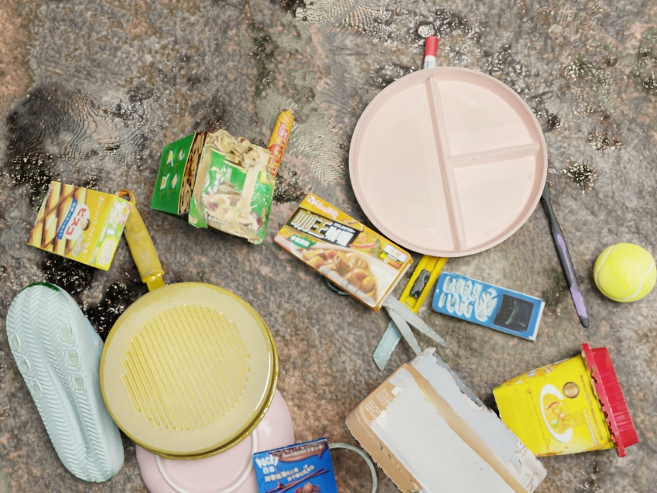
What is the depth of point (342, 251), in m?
0.821
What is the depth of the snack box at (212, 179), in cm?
83.8
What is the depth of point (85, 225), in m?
0.850
